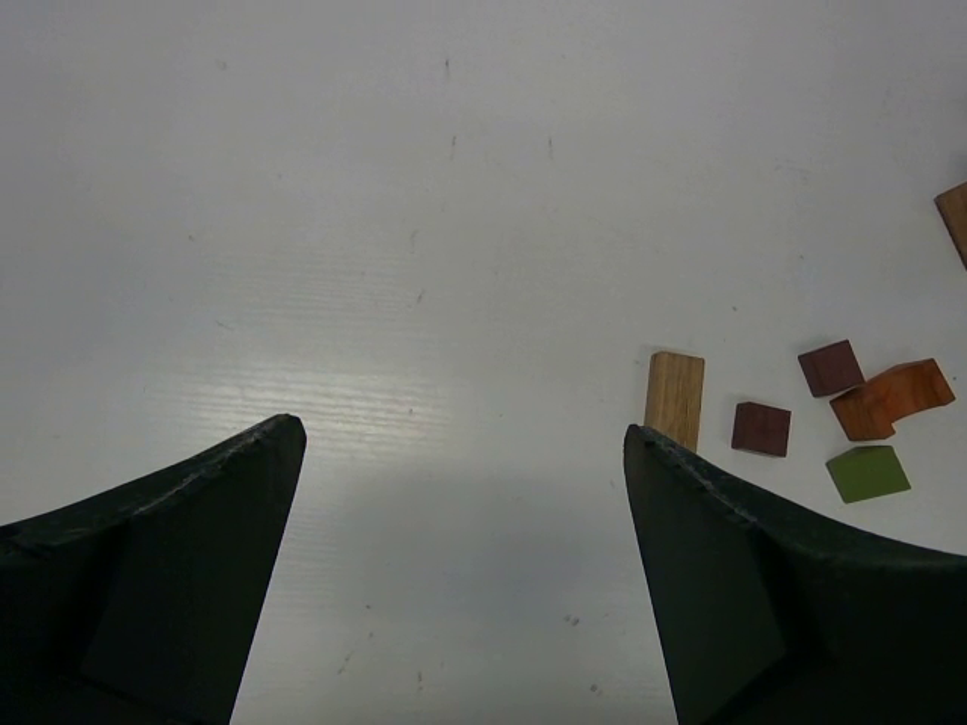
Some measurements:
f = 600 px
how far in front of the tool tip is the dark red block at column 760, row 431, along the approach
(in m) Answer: About 0.12 m.
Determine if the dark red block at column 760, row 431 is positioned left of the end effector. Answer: No.
